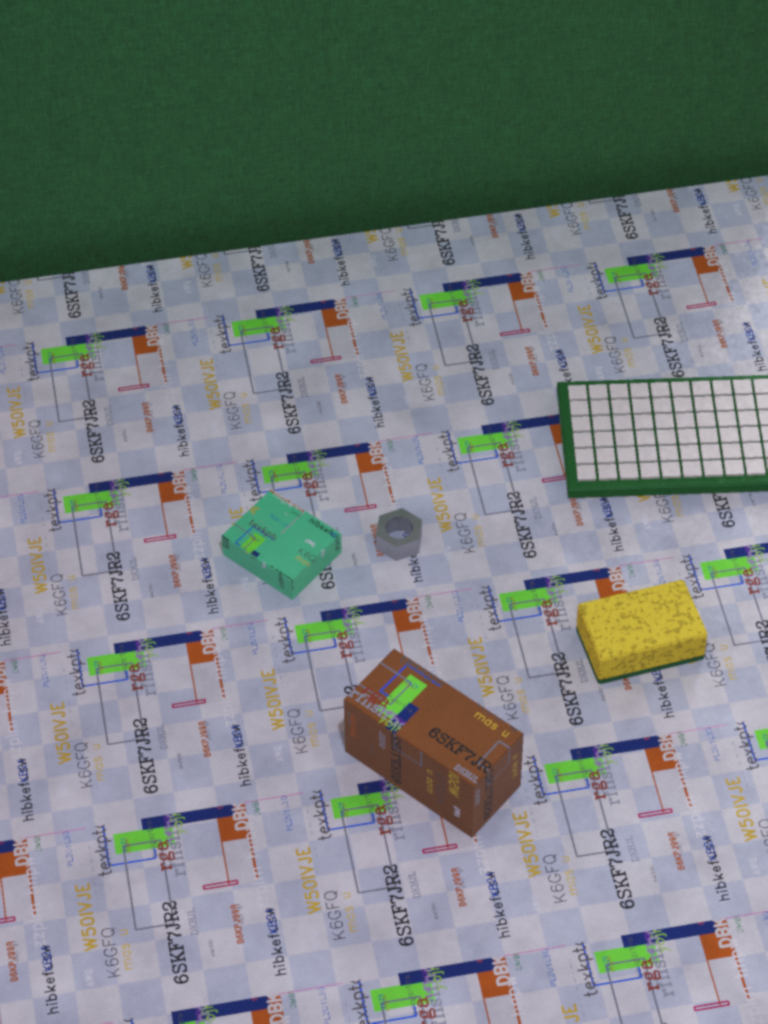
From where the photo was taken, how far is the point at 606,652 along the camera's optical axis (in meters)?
2.363

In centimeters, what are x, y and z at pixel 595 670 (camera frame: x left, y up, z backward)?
(-18.0, -13.5, -238.4)

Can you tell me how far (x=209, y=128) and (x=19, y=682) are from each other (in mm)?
572

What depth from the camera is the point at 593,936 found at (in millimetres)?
2235

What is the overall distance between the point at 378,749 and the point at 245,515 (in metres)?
0.280

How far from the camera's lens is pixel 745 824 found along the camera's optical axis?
229.9 centimetres

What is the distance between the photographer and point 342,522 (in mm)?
2499

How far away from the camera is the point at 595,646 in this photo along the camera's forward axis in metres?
2.368

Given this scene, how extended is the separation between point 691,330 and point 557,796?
53.9 centimetres

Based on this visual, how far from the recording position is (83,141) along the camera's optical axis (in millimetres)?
2601

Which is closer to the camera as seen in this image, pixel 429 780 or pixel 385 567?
pixel 429 780

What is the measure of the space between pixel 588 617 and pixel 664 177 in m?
0.589

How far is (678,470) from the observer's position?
2.512 m

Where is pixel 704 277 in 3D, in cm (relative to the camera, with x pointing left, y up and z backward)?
(-30.7, 22.5, -268.2)

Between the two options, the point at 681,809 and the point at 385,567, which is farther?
the point at 385,567

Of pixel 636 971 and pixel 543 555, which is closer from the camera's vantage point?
pixel 636 971

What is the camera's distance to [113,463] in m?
2.543

